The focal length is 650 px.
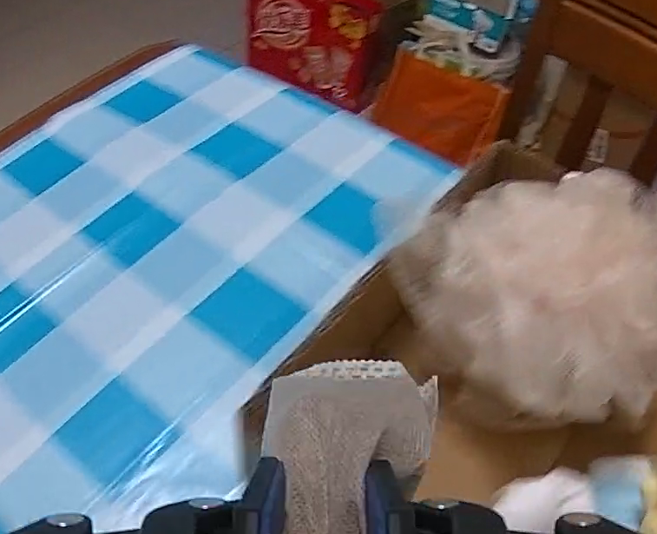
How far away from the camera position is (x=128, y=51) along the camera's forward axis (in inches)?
77.30

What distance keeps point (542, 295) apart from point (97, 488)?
0.237 meters

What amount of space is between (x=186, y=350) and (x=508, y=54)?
4.732 ft

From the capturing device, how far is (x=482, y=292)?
279 millimetres

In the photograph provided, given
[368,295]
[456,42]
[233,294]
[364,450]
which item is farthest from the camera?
[456,42]

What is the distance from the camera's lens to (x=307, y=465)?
13.3 centimetres

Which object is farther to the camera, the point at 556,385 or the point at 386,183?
the point at 386,183

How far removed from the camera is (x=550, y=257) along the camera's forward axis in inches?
10.86

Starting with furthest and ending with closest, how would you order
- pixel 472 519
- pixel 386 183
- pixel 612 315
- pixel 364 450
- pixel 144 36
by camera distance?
pixel 144 36
pixel 386 183
pixel 612 315
pixel 364 450
pixel 472 519

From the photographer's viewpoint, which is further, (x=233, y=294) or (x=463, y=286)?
(x=233, y=294)

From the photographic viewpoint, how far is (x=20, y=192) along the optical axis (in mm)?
446

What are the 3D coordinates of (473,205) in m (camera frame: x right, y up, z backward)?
(0.069, 0.030, -0.302)

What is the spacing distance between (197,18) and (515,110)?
5.576 ft

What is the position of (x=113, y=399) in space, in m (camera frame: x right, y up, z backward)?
(-0.119, -0.072, -0.340)

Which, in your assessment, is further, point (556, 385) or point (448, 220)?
point (448, 220)

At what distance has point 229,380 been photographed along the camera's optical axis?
0.354 m

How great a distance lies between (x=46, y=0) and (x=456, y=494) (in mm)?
2571

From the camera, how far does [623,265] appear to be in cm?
26.5

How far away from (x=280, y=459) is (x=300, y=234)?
0.304 m

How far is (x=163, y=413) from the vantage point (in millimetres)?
337

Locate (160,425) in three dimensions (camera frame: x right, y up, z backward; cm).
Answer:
(-9.1, -8.4, -33.2)

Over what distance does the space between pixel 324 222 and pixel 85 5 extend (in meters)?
2.213

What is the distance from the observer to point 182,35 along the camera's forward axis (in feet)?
6.712
